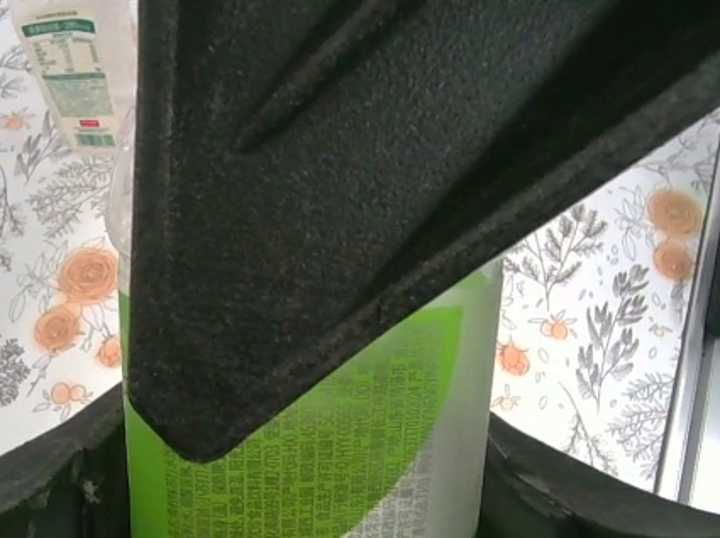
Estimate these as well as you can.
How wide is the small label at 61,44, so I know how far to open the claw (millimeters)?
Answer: 36 millimeters
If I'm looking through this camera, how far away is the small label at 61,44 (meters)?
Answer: 0.377 meters
